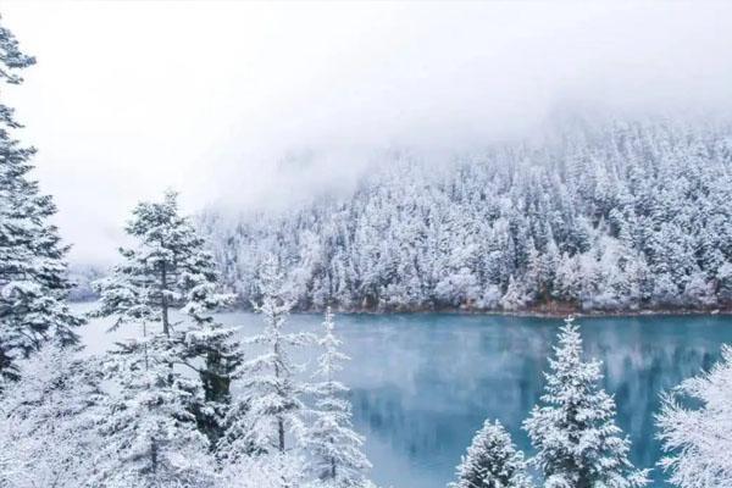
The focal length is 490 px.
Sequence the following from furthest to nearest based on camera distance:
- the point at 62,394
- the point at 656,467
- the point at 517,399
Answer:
the point at 517,399
the point at 656,467
the point at 62,394

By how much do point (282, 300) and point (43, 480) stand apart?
37.5 feet

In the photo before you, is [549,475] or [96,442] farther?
[549,475]

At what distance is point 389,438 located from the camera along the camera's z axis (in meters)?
57.1

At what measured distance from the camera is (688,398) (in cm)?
6469

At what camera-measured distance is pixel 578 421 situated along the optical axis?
22.0 m

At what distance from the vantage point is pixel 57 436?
54.0 ft

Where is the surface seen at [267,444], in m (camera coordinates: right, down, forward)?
(-3.88, 7.93, 19.45)

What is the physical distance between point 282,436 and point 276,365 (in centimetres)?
291

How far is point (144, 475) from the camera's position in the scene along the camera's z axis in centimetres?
1572

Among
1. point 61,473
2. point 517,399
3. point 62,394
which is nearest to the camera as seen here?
point 61,473

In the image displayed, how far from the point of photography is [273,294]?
20688mm

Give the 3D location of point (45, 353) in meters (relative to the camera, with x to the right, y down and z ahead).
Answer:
(-11.57, 3.95, 17.80)

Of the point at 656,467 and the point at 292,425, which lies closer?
the point at 292,425

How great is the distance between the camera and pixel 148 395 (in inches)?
584

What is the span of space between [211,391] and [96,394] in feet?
14.6

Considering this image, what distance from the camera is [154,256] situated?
1744cm

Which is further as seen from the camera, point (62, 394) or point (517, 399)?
point (517, 399)

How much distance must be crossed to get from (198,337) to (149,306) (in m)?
2.33

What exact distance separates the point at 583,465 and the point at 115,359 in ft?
64.1

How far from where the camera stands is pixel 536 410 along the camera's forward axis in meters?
24.6

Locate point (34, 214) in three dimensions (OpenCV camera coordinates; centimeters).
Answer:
(-1300, -117, 1933)

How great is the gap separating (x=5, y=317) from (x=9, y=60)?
8.94 metres
